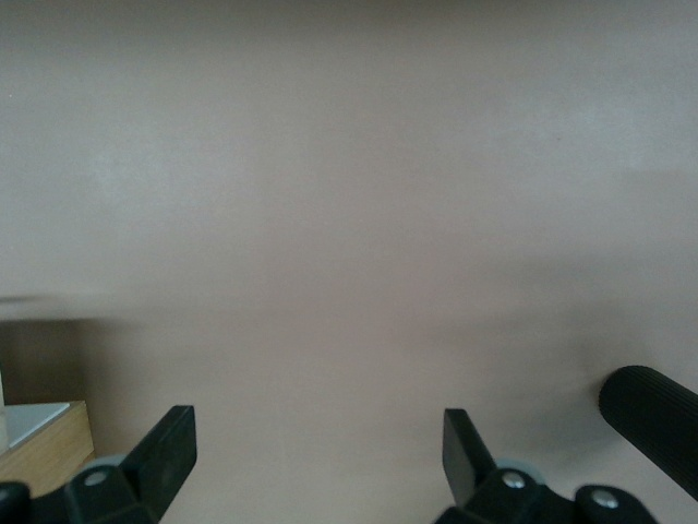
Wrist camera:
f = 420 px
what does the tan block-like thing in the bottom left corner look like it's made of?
wood, with a pale grey top
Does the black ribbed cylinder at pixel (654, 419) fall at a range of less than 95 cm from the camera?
yep
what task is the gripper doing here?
unclear, the jaws are open and empty
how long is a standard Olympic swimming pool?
50 metres
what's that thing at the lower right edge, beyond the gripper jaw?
It's a black cylinder with a ribbed surface, but I can't tell what it's part of.
